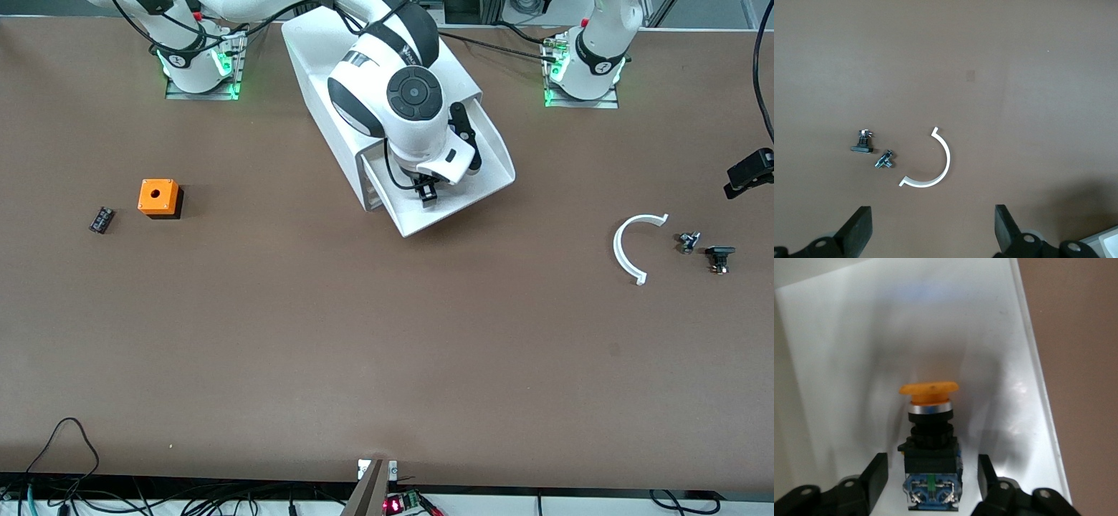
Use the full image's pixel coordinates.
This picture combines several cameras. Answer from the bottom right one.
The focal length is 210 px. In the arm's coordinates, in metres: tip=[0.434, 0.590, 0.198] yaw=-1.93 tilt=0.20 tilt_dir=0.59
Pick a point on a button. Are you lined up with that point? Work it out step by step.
Button: pixel (930, 395)
Spot straight below the gripper: (933, 463)
Gap right in the picture ≈ 0.005 m
Gap up in the picture ≈ 0.055 m
Picture right, in the arm's axes = (cos(yaw), sin(yaw)) = (cos(-1.93), sin(-1.93)) = (-0.352, -0.936)
Picture up, in the arm's axes = (-sin(yaw), cos(yaw)) = (0.936, -0.352)
Move = gap right × picture right + gap up × picture up = 0.005 × (-0.352, -0.936) + 0.055 × (0.936, -0.352) = (0.050, -0.024) m
Goal = tip + move = (0.434, 0.590) + (0.050, -0.024) = (0.484, 0.566) m
Distance to move = √(0.050² + (-0.024)²) = 0.055 m
Lined up (within 0.02 m)? 0.055 ≥ 0.02, so no
